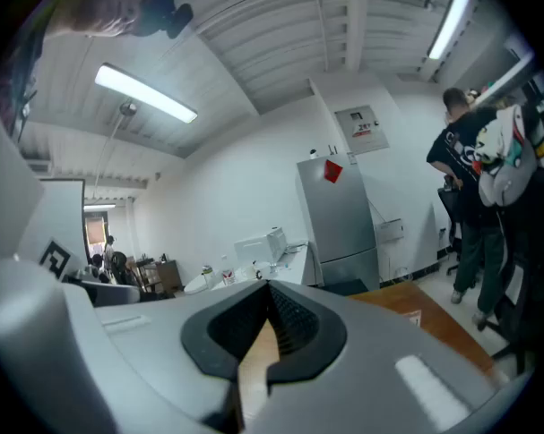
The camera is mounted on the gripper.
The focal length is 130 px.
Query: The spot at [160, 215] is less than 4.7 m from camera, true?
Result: yep
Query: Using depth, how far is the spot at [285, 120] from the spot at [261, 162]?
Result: around 0.72 m
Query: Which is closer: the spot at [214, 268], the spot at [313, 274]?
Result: the spot at [313, 274]
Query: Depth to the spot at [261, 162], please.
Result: around 1.82 m
